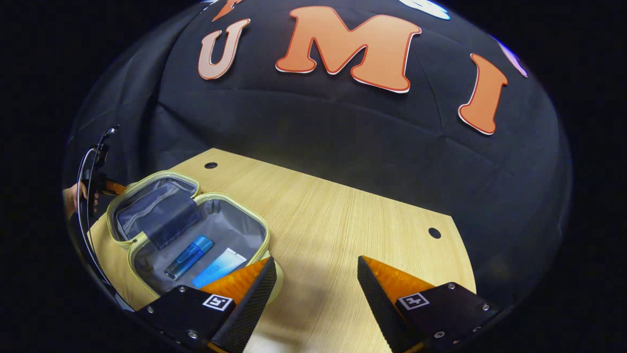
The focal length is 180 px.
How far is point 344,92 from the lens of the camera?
0.40 m

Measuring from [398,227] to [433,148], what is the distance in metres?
0.28

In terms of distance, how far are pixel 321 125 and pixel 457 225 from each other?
696 millimetres

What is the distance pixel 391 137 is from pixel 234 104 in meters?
0.52

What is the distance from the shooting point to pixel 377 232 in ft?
1.38

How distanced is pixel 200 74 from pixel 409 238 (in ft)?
3.28

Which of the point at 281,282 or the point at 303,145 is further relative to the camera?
the point at 303,145

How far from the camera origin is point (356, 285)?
0.898 ft

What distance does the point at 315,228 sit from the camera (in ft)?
1.34

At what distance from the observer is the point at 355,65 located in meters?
0.34

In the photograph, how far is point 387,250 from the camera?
1.200 ft

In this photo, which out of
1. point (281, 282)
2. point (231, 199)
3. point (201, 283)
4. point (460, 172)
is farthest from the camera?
point (460, 172)

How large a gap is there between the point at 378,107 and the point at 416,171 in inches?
9.62

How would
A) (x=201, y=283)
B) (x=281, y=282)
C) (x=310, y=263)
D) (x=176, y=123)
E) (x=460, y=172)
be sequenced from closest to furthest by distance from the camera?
(x=201, y=283)
(x=281, y=282)
(x=310, y=263)
(x=460, y=172)
(x=176, y=123)

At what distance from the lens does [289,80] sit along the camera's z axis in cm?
41.9

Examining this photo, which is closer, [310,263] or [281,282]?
[281,282]

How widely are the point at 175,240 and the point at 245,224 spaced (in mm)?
172

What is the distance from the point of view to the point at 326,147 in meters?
0.52

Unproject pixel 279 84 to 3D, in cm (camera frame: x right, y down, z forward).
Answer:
(-9.8, -30.6, 43.3)

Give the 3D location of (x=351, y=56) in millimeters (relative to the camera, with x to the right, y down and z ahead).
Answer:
(93, -342, 326)

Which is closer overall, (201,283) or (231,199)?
(201,283)

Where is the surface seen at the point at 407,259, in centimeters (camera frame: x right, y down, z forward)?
(23.4, 23.0, 34.0)

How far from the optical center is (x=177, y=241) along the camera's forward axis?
25.3cm
